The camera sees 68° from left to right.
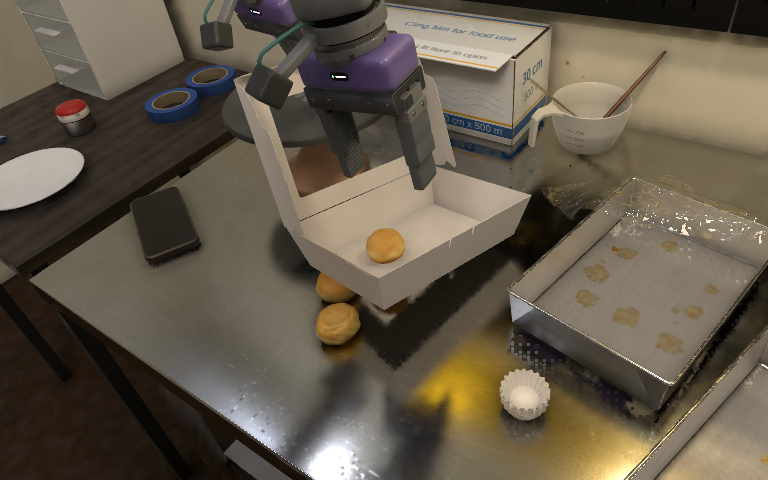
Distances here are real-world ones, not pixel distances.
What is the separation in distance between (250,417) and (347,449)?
108 mm

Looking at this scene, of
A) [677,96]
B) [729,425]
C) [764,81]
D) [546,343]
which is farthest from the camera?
[677,96]

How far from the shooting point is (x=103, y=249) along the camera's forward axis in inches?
31.84

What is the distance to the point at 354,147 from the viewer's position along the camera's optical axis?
56.2cm

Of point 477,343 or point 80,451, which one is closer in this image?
point 477,343

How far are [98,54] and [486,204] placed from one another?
1013 mm

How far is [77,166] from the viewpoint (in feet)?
3.568

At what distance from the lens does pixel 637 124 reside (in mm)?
883

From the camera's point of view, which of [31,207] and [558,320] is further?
[31,207]

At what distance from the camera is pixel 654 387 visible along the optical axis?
1.669 feet

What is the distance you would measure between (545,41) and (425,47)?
7.14 inches

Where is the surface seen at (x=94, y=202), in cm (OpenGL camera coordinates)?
(-51.1, 6.6, -101.2)

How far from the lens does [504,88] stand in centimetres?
83.0

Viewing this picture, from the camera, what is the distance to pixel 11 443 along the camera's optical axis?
1.555m

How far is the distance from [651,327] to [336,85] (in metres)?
0.406

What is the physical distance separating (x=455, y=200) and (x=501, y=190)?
7.9 centimetres

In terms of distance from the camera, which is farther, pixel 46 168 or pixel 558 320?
pixel 46 168

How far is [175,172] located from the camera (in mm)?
1085

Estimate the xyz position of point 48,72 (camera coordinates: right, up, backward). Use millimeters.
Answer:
(-1156, 577, -1974)

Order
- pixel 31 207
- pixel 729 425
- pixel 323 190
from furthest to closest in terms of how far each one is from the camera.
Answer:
pixel 31 207 > pixel 323 190 > pixel 729 425

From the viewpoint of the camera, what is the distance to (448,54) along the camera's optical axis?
824mm

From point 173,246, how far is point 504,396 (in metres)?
0.489

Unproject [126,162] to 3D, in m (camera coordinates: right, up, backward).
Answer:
(-0.496, 0.149, -1.105)
